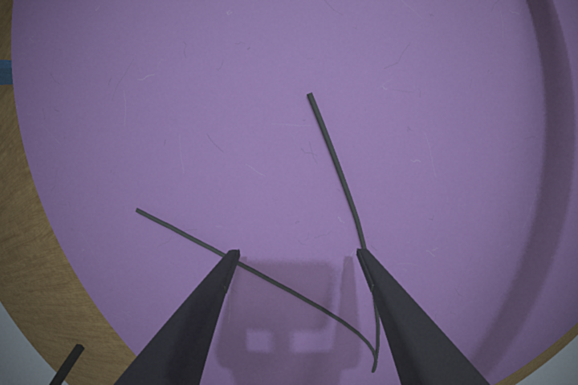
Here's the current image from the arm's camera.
sideways alignment to the surface at [221, 135] - Left: 1.7in.
end effector approach offset of the surface at [86, 237] - 0.9in.
the surface at [221, 135] offset from the jaw tips along pointing direction - 1.0in.
TCP lateral offset to the surface at [186, 247] - Left: 2.9in.
